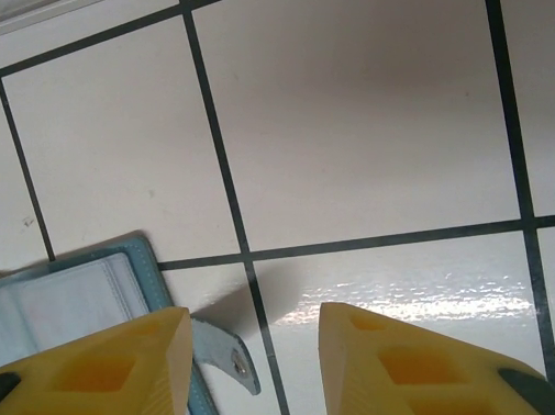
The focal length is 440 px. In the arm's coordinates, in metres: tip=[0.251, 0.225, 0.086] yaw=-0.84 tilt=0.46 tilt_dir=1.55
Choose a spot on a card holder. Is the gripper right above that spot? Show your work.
Card holder: pixel (15, 317)
Going straight down, the gripper lands at: (320, 230)
Gap right in the image ≈ -0.146 m
Gap up in the image ≈ -0.053 m
Image right, in the arm's axes = (cos(yaw), sin(yaw)) = (cos(-0.84), sin(-0.84)) = (0.667, -0.745)
Image up, in the arm's axes = (-sin(yaw), cos(yaw)) = (0.745, 0.667)
Move = gap right × image right + gap up × image up = -0.146 × (0.667, -0.745) + (-0.053) × (0.745, 0.667) = (-0.137, 0.073) m
Target = tip + move = (0.251, 0.225) + (-0.137, 0.073) = (0.114, 0.298) m
Distance to move = √((-0.137)² + 0.073²) = 0.155 m
Lined up (within 0.02 m)? 0.155 ≥ 0.02, so no
